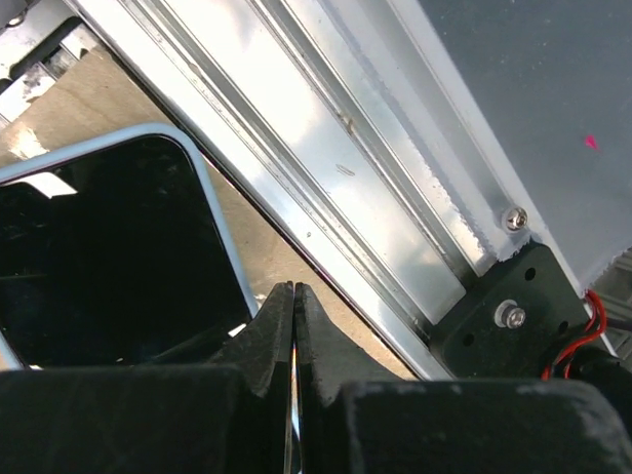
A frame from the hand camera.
Which is farther out, the spot at pixel [200, 96] or the spot at pixel [381, 324]?
A. the spot at pixel [200, 96] B. the spot at pixel [381, 324]

B.

closer one? the spot at pixel [438, 54] / the spot at pixel [594, 462]
A. the spot at pixel [594, 462] B. the spot at pixel [438, 54]

A.

Is the separation between the spot at pixel [109, 200] and the camera under 20 centimeters?
A. No B. Yes

B.

Check whether the distance from the camera to the spot at pixel [543, 16] is below 30 centimeters.
A. Yes B. No

A.

Estimate the camera's range to the spot at pixel [387, 300].
A. 80.3 centimeters B. 18.7 centimeters C. 9.1 centimeters D. 38.8 centimeters

B.

